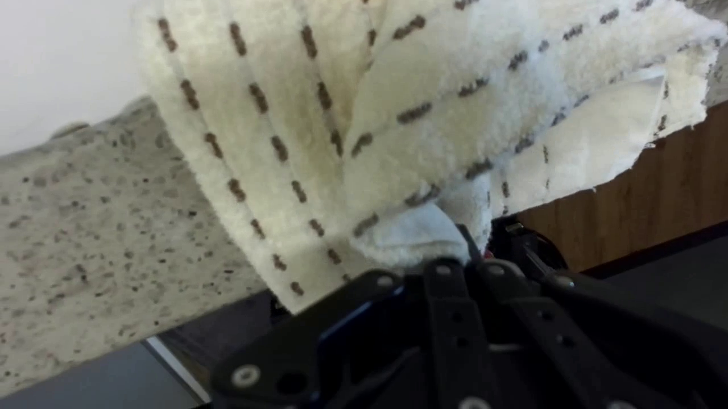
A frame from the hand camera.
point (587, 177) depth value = 0.207 meters.
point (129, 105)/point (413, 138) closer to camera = Point (413, 138).
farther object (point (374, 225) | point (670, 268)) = Point (670, 268).
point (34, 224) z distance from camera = 0.164 meters.
